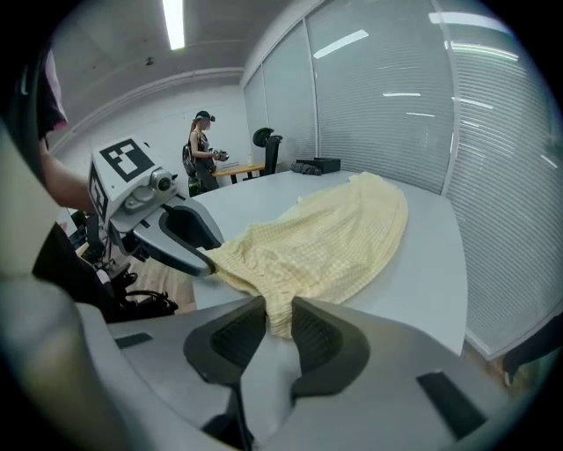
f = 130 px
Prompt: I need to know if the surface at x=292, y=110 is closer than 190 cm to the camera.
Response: Yes.

